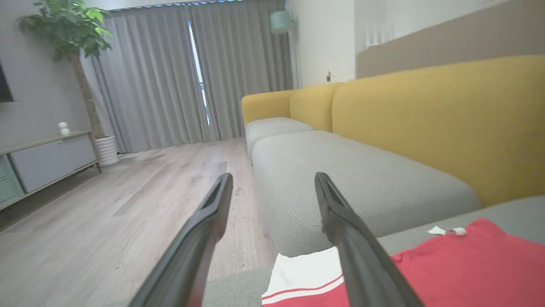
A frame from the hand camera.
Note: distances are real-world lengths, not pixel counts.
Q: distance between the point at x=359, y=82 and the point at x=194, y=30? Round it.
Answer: Around 2.8 m, point to point.
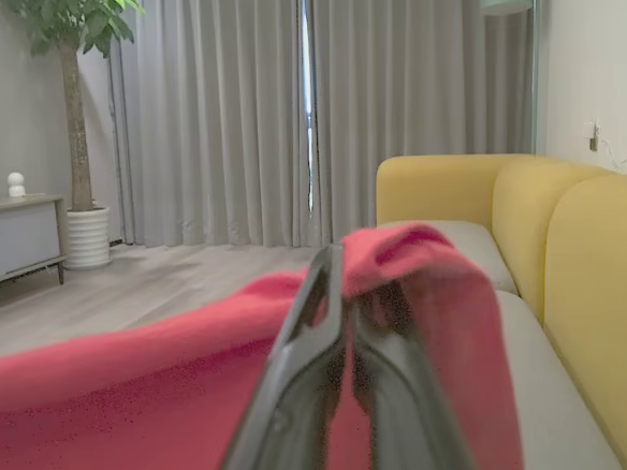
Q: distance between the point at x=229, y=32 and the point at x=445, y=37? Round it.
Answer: Around 1.5 m, point to point.
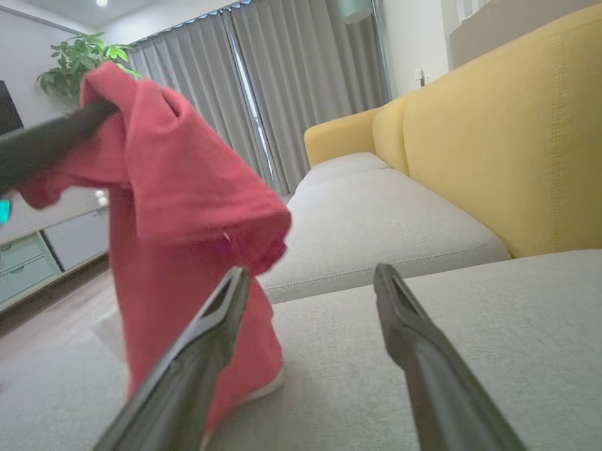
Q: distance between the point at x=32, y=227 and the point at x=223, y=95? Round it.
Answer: Around 2.3 m, point to point.
